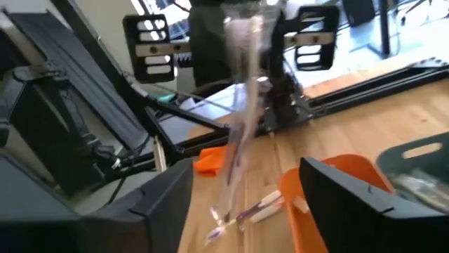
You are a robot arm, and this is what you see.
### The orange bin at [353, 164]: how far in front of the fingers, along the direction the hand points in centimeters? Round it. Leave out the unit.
22

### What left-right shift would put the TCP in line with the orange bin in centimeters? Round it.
right 19

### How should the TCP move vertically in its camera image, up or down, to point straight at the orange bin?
down

